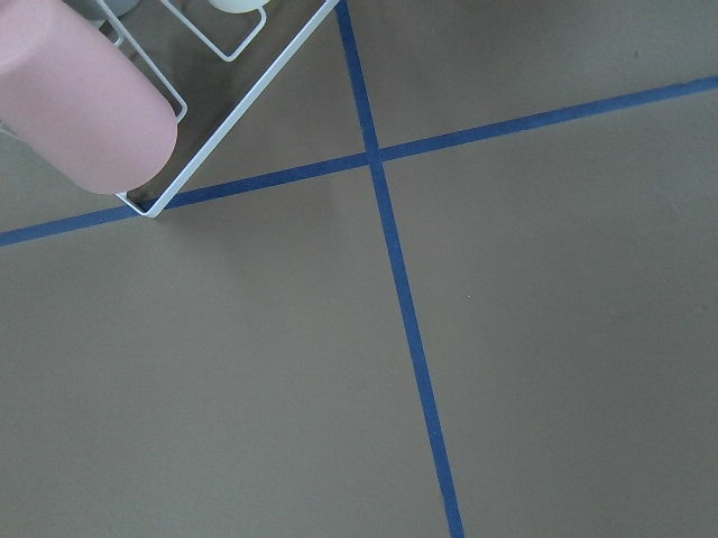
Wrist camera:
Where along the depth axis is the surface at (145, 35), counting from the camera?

about 39.2 cm

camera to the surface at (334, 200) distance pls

about 38.6 cm

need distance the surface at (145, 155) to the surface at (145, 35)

about 14.1 cm

